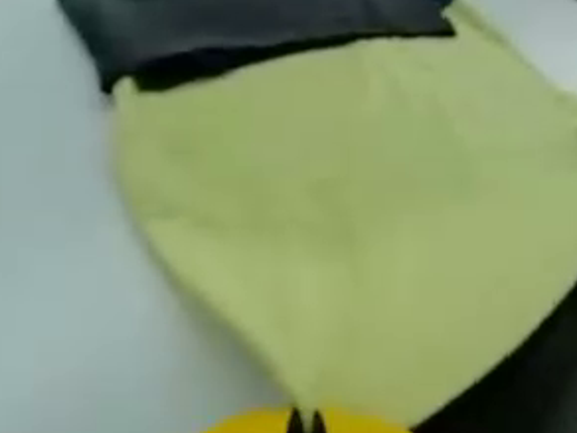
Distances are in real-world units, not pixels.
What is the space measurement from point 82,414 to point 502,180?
233mm

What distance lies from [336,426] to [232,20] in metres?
0.263

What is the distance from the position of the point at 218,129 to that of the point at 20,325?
0.452 ft

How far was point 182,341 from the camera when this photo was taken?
17.0cm

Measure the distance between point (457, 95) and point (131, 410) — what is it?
0.852 feet

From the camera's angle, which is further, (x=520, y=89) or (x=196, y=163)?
(x=520, y=89)

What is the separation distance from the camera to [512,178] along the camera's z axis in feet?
0.679

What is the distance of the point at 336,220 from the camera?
0.591 ft

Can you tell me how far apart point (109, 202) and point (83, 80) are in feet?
0.329

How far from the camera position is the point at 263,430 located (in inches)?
3.79

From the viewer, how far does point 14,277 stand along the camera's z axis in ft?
0.559

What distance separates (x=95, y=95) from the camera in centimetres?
23.4

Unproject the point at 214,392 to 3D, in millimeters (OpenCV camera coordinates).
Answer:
(-31, 72, 161)

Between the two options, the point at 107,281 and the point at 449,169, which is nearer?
the point at 107,281

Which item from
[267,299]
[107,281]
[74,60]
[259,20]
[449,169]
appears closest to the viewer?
[267,299]

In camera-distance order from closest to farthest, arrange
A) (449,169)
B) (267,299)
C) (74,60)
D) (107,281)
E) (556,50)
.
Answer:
(267,299) → (107,281) → (449,169) → (74,60) → (556,50)

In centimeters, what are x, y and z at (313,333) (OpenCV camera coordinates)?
(0.9, 4.1, 14.3)

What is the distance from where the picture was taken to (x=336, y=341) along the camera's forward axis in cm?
14.2

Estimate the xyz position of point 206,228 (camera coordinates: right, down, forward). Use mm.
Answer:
(-34, 5, 175)

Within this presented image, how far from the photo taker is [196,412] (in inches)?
6.14

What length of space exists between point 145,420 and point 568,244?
217 millimetres

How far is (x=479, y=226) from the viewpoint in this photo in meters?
0.185

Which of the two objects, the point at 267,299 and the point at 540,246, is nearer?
the point at 267,299
